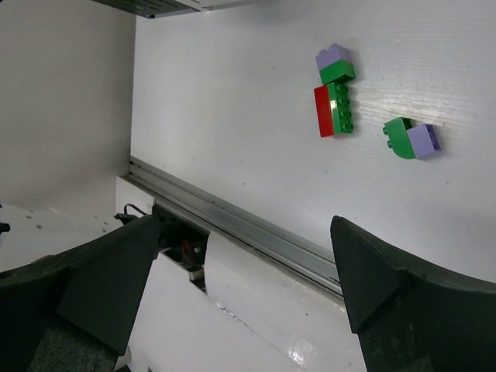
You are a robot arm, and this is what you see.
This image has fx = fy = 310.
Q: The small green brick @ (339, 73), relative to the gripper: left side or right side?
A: Hmm, right.
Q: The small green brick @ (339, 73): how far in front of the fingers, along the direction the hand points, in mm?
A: 252 mm forward.
